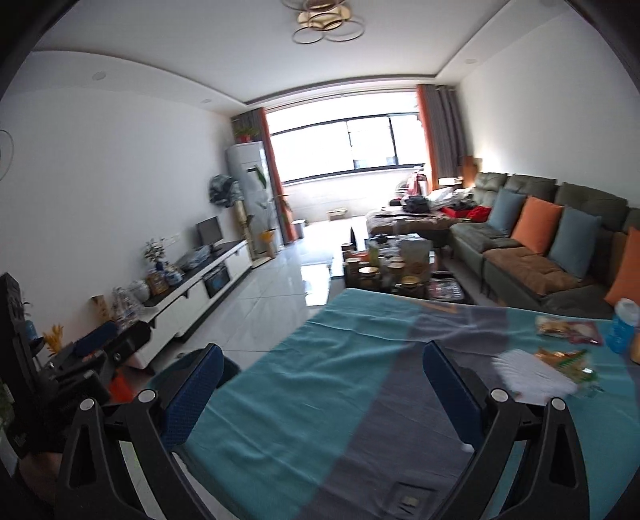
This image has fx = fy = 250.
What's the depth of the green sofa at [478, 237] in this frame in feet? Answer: About 5.3 feet.
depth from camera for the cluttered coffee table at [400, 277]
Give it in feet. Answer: The camera is 3.5 feet from the cluttered coffee table at [400, 277].
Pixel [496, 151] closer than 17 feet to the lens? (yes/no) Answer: Yes.
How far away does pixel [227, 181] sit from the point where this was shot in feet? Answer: 9.6 feet.
